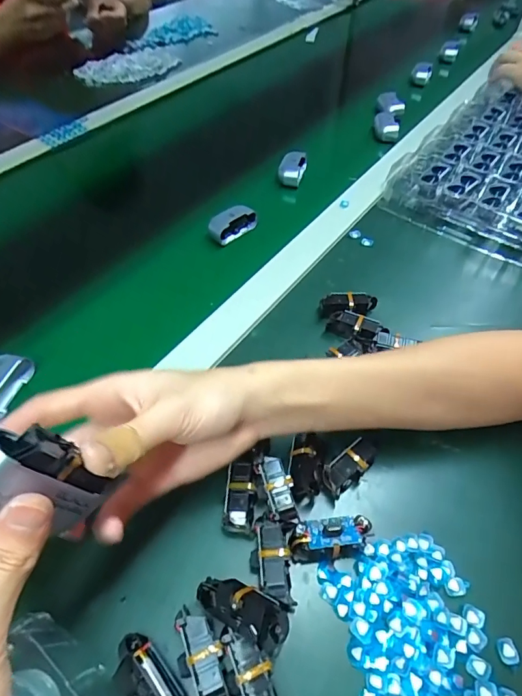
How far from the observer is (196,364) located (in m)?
0.412

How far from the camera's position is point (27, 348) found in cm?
51.9

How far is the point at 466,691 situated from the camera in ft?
0.800

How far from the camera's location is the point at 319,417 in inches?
11.46

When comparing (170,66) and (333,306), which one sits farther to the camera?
(170,66)

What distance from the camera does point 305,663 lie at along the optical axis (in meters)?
0.255

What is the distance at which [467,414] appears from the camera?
31.2 centimetres

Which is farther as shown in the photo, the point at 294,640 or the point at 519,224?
the point at 519,224

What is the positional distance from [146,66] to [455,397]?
32.41 inches

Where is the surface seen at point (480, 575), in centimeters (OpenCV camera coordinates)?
(14.4, 14.9, 28.3)

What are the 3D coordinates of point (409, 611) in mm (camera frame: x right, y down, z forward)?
(90, 160, 263)

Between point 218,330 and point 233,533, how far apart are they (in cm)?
19.3

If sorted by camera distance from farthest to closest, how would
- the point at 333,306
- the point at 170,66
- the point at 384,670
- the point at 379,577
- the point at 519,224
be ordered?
the point at 170,66, the point at 519,224, the point at 333,306, the point at 379,577, the point at 384,670

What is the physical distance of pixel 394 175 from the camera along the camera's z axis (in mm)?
535

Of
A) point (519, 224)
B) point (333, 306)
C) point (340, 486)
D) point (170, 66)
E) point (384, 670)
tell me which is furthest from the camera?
point (170, 66)

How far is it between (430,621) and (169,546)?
172 mm

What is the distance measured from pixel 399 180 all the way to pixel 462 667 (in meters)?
0.489

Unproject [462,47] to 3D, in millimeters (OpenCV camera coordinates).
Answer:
(472, -705, 1013)

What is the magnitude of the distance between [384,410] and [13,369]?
30.1 cm

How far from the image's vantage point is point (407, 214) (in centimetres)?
53.1

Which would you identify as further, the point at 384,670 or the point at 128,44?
the point at 128,44

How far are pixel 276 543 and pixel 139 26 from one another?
1.287 m

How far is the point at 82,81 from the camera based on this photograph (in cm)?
78.4
